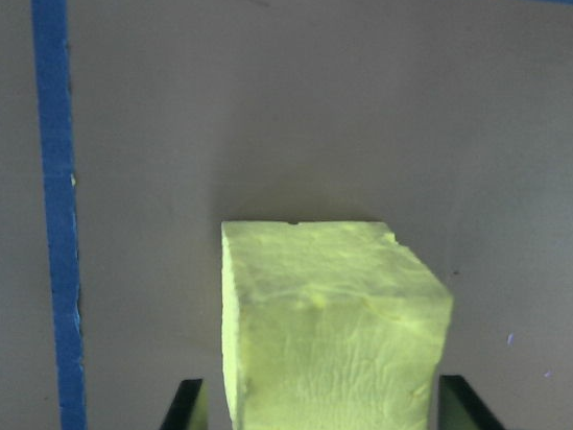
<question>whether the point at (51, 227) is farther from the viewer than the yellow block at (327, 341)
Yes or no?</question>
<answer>Yes</answer>
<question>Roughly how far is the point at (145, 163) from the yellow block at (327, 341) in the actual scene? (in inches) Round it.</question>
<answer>Around 3 in</answer>
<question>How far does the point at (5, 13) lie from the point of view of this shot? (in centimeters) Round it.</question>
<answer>Around 15 cm</answer>
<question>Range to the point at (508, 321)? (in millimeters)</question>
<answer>Around 212 mm</answer>
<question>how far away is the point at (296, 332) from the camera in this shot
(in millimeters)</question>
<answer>Around 126 mm</answer>
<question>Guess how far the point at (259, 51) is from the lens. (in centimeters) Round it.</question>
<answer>Around 16 cm</answer>
